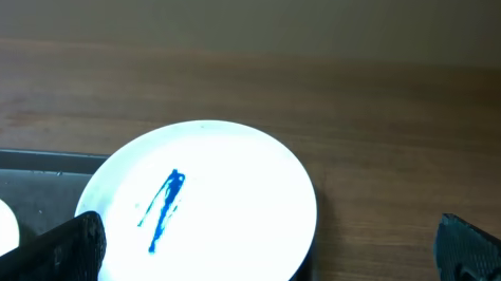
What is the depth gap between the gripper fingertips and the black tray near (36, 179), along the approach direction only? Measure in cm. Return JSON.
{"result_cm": 18.8}
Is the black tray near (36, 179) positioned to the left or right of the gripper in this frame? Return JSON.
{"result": "left"}
